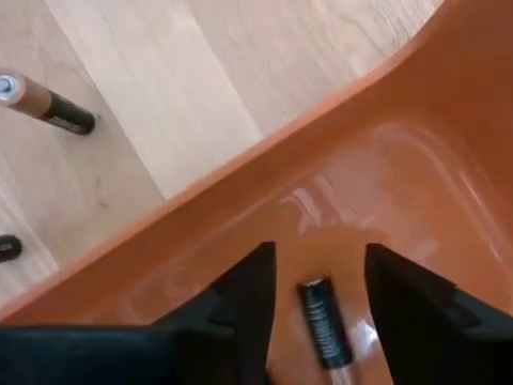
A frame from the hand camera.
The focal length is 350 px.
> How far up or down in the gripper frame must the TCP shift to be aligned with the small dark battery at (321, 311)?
down 2.8 cm
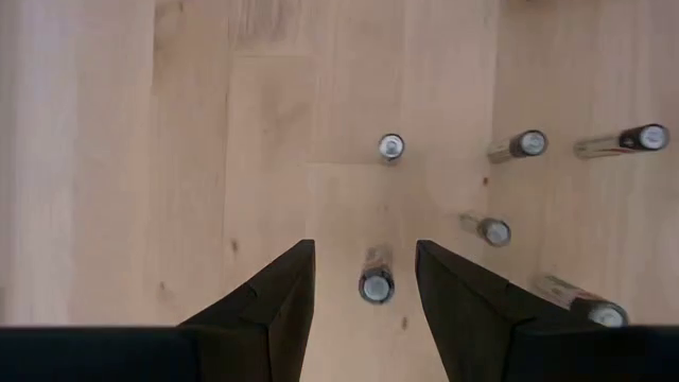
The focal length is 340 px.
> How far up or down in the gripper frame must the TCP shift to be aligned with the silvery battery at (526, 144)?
up 2.8 cm
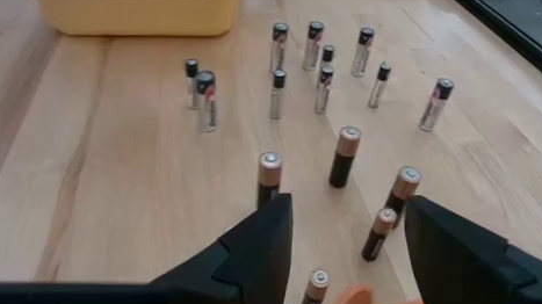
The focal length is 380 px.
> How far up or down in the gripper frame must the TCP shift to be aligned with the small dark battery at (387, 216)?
down 5.3 cm
